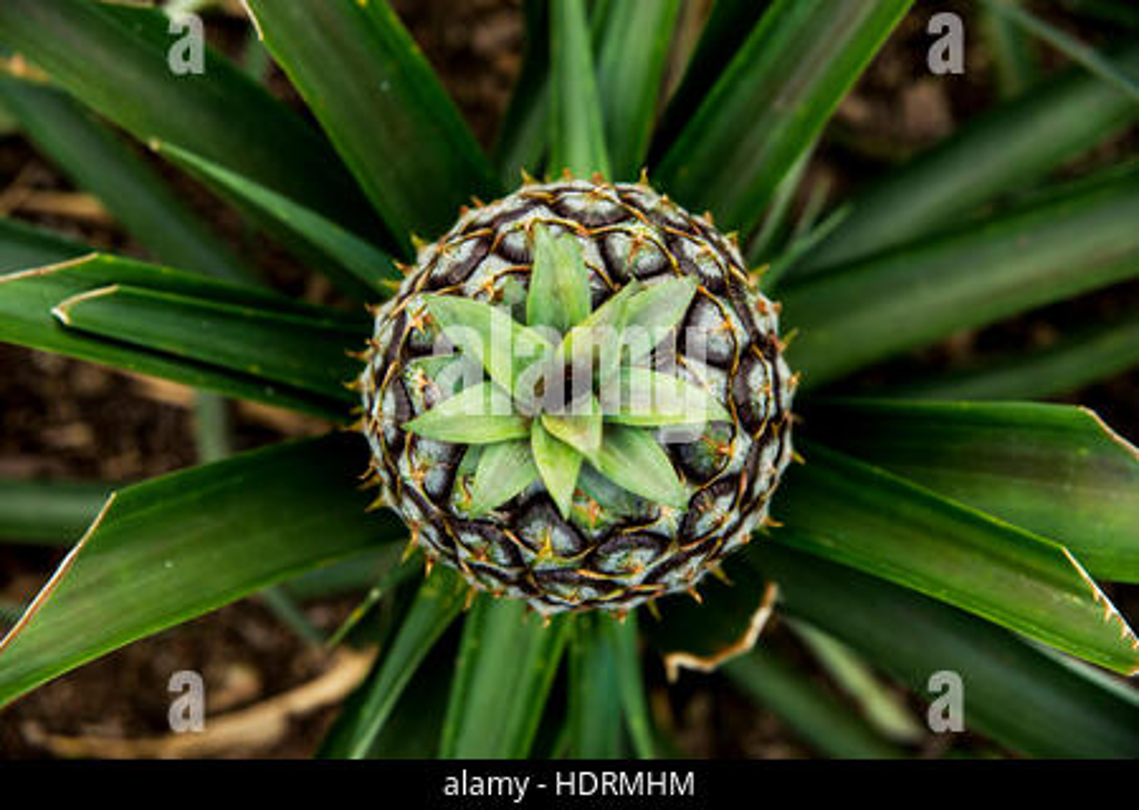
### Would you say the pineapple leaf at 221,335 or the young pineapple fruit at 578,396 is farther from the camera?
the pineapple leaf

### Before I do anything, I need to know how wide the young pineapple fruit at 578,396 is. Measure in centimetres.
approximately 10.5 centimetres

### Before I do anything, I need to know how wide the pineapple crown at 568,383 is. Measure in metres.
approximately 0.071 metres

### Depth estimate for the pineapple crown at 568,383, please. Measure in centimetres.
approximately 32.5 centimetres

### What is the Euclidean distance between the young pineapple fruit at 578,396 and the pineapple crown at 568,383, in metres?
approximately 0.004 metres

